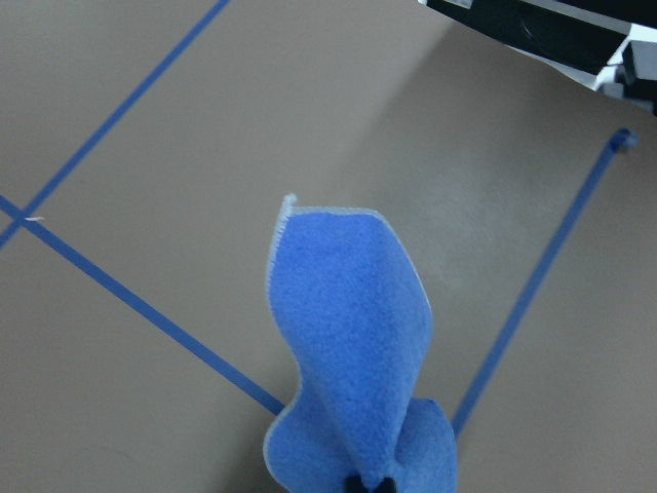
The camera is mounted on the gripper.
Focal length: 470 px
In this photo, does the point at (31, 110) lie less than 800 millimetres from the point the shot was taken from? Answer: Yes
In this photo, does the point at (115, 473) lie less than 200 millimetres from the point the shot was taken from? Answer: No
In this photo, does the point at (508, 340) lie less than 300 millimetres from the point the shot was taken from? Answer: No
